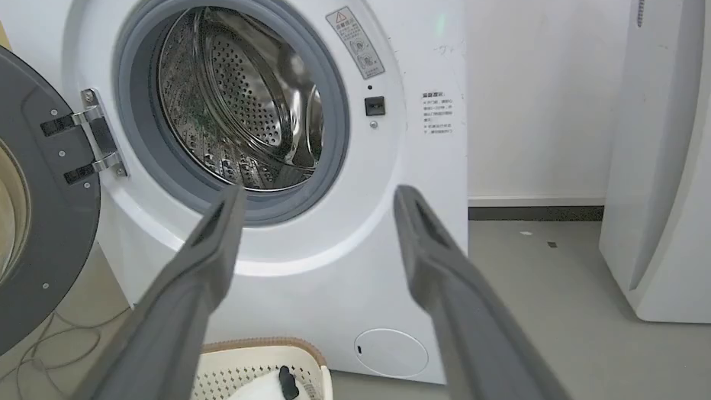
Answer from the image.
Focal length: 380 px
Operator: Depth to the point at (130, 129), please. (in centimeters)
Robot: 50.8
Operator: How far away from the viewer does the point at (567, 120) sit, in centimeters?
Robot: 87.0
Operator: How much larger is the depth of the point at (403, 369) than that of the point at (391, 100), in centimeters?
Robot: 20.2
